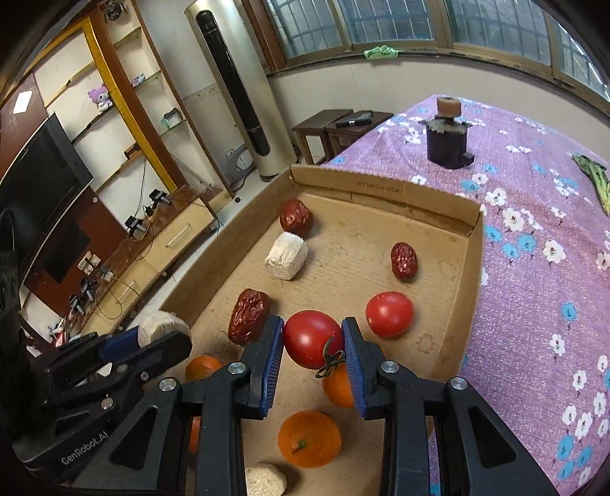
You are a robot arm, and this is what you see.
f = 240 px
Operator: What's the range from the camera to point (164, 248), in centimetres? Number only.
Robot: 139.2
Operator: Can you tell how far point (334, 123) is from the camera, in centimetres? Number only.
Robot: 119.5
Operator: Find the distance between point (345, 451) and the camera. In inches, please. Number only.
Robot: 4.3
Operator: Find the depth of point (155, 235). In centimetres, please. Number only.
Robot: 131.9
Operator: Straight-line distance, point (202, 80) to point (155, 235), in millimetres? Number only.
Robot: 1268
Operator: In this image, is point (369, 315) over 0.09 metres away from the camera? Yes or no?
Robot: Yes
